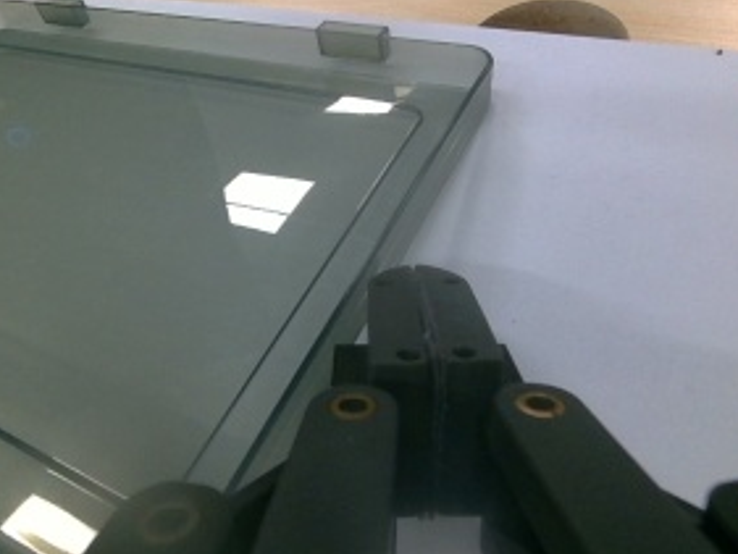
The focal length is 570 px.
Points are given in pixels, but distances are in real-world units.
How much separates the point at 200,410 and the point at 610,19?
170 millimetres

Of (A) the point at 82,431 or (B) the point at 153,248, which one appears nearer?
(A) the point at 82,431

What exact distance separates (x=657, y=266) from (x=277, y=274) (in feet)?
0.24

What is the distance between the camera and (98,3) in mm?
211

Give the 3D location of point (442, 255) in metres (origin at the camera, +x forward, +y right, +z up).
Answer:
(0.114, 0.015, 0.004)

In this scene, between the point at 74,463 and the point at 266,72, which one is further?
the point at 266,72

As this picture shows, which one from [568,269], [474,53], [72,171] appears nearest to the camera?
[568,269]

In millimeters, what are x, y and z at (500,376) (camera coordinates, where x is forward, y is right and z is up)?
(72, 17, -13)

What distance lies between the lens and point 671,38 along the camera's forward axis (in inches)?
6.75

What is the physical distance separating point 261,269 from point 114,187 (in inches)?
2.42

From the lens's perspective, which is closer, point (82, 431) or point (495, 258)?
point (82, 431)

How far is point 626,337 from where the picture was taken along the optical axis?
10.5 cm

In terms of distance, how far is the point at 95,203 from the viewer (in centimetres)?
14.7

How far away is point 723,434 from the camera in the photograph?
9.3cm

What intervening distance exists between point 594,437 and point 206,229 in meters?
0.10

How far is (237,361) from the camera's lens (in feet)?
0.33

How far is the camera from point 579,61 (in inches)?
5.65

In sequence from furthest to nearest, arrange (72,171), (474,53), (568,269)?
(72,171) > (474,53) > (568,269)

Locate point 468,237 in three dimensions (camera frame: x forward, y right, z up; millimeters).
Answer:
(123, 21, 8)

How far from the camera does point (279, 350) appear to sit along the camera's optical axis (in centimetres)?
10.1

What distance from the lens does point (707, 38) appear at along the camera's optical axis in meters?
0.17

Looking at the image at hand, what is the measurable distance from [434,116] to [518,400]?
8.8 cm

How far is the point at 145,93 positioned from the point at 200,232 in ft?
0.25
